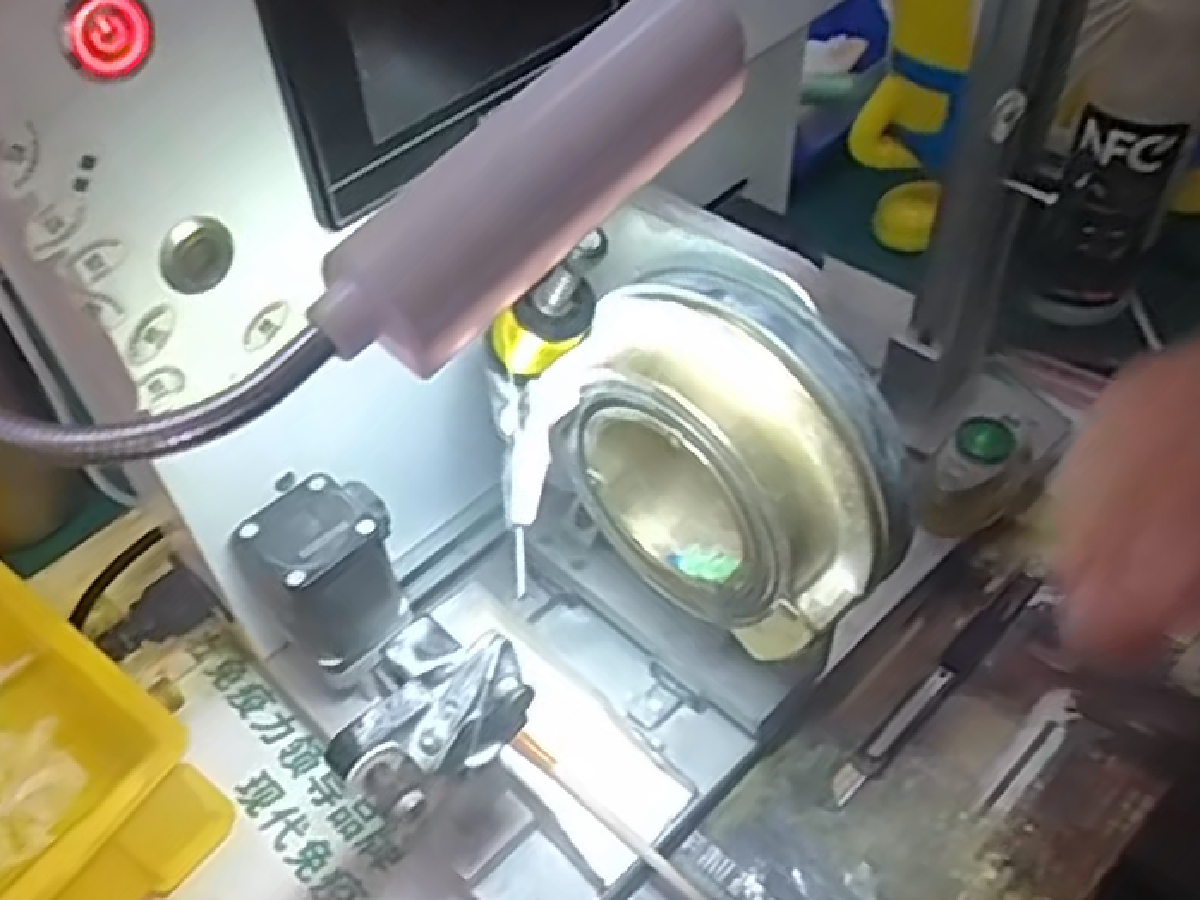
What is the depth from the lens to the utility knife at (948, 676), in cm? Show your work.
Edges: (1031, 577), (831, 803)
True size across the line of sight ≈ 12.6 cm
Size in the image = √((1031 - 831)² + (803 - 577)²) = 302 px
Focal length ≈ 1050 px
Distance from the camera = focal length · true size / size in the image = 1050 · 12.6 / 302 = 43.8 cm
